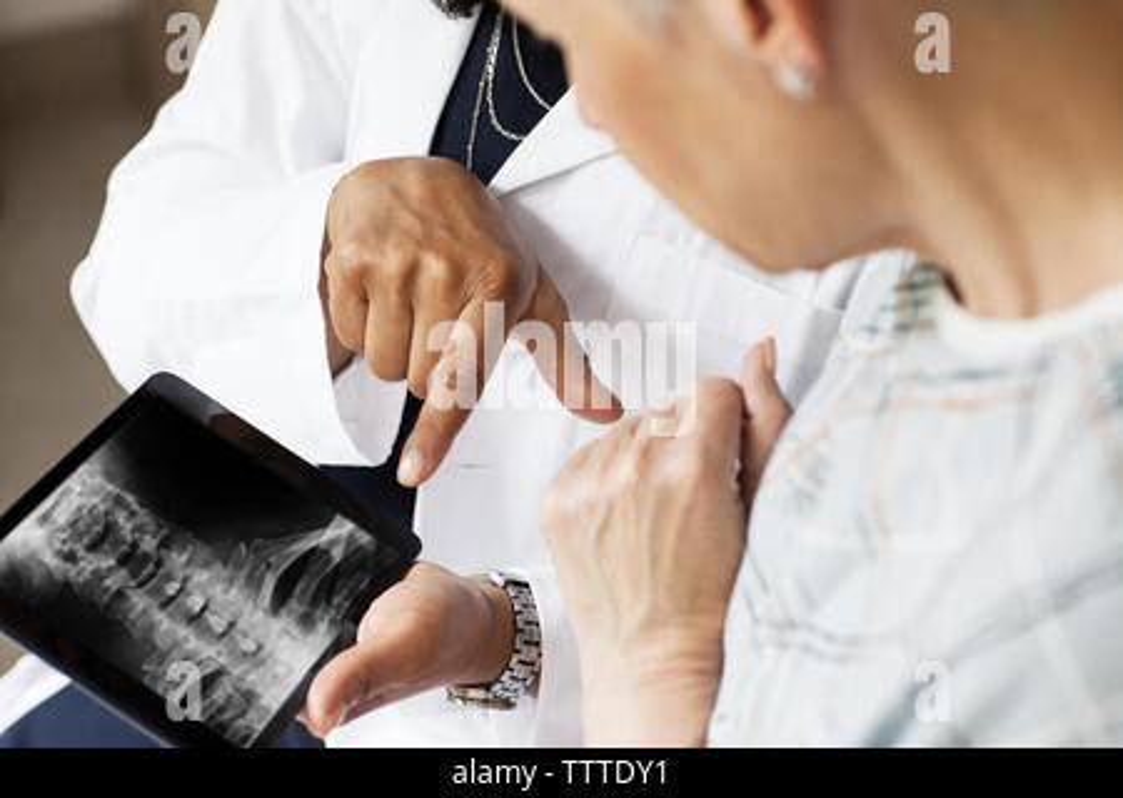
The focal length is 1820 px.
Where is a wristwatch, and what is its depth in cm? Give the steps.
Pixel: (520, 652)
Edges: (492, 706), (527, 584)
Size in pixels = sqrt((527 - 492)^2 + (706 - 584)^2) = 127 px
True size: about 6.0 cm
Distance from the camera = focal length * true size / size in pixels = 1820 * 6.0 / 127 = 86.0 cm
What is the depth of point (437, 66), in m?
0.949
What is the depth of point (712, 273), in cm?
87.6
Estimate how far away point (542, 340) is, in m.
0.866
